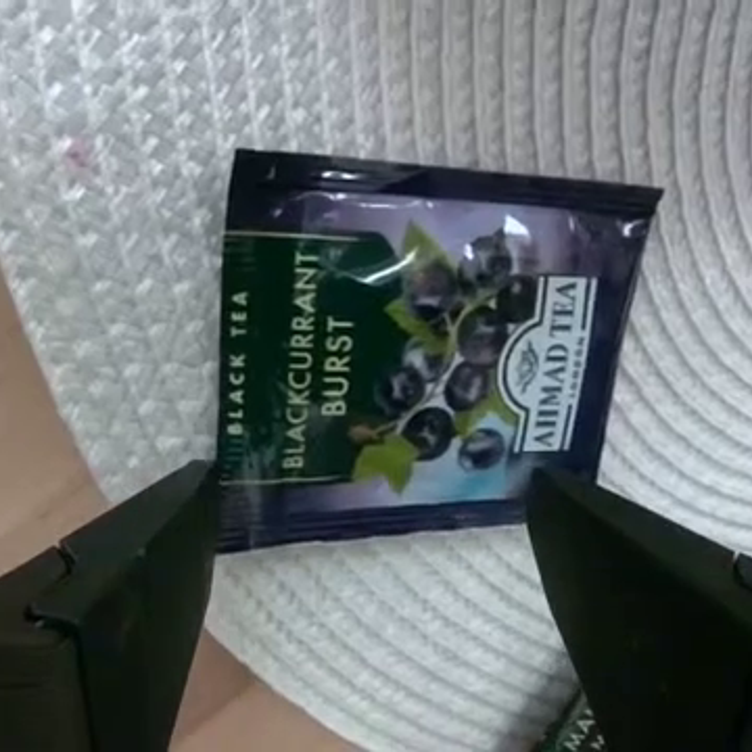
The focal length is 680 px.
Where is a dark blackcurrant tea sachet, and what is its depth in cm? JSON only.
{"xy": [431, 280], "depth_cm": 10.8}
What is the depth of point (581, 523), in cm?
8.7
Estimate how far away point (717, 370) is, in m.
0.143
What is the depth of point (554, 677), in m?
0.150
